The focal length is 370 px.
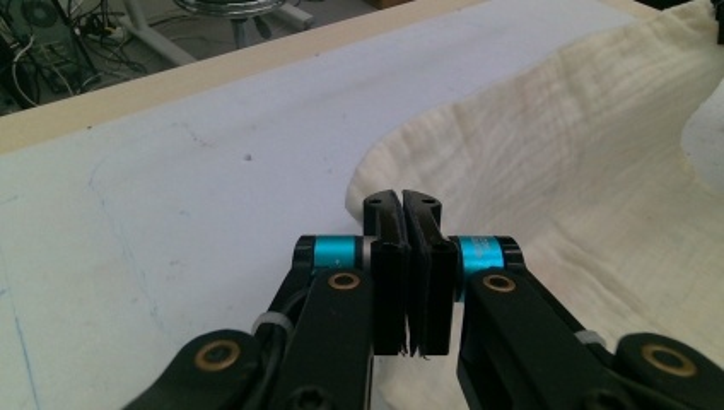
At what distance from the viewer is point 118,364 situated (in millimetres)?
171

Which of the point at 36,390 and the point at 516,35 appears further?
the point at 516,35

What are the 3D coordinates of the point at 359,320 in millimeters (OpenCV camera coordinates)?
(0, 19, 62)

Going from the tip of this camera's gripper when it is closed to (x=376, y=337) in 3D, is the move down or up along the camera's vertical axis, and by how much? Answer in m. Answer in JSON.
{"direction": "down", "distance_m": 0.022}

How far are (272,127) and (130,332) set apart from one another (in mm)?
168

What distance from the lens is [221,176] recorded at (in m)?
0.249

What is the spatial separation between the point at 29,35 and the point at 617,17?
5.717ft

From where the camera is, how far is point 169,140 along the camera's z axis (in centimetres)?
26.8

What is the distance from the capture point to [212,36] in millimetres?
1572

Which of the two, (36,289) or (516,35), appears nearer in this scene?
(36,289)

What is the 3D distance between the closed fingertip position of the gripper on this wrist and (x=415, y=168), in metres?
0.079

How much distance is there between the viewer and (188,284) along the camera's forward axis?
0.198 metres

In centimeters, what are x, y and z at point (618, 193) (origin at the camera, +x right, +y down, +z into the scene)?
(17.1, -0.8, 24.6)

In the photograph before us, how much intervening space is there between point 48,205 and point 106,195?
3.2cm

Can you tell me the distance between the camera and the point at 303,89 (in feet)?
1.047

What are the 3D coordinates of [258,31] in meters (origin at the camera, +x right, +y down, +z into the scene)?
(-0.302, -0.505, 1.074)

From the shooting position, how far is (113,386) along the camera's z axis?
0.164 meters

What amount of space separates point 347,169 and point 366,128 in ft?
0.158

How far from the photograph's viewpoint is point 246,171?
0.833 feet

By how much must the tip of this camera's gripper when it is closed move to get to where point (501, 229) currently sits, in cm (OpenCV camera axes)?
(6.9, 0.6, 9.5)

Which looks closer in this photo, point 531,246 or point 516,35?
point 531,246

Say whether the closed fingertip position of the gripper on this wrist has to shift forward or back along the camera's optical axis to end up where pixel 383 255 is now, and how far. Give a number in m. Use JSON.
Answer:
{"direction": "back", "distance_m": 0.031}

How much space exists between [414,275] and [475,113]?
0.137 metres

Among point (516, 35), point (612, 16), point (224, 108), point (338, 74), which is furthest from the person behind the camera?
point (612, 16)

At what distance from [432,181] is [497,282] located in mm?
116

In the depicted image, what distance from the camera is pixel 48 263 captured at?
0.200m

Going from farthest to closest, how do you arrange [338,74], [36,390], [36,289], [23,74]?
[23,74] > [338,74] > [36,289] > [36,390]
